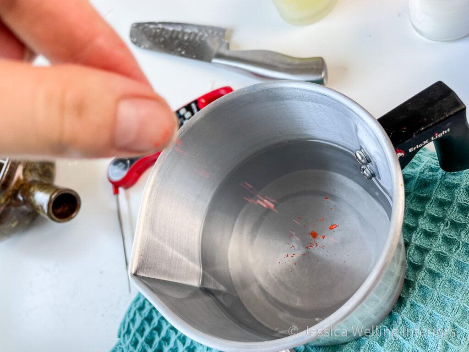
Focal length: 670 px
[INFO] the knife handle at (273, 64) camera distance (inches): 21.1
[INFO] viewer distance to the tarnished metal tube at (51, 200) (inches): 21.3
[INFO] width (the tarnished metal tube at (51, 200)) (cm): 2.7
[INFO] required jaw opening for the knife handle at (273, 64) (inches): 0.9
